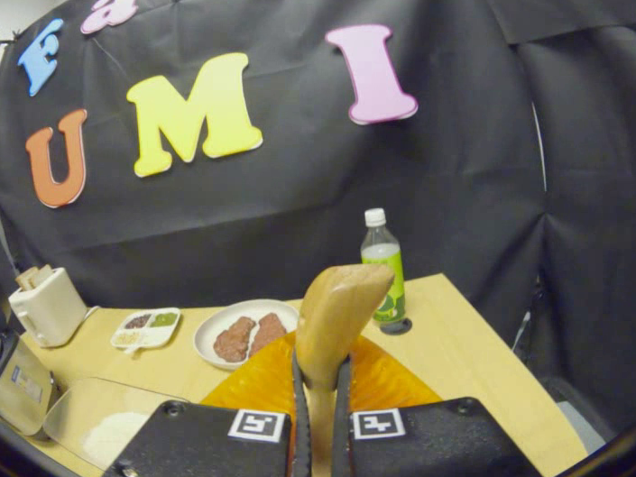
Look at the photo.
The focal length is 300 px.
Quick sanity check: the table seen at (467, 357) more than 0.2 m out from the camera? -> Yes
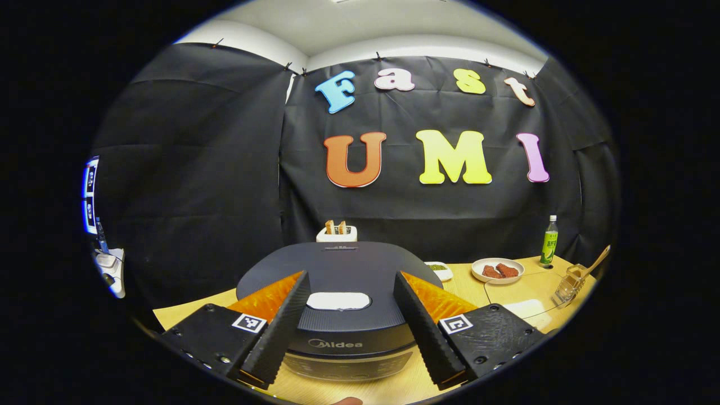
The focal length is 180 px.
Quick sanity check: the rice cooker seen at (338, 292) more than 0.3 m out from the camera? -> No
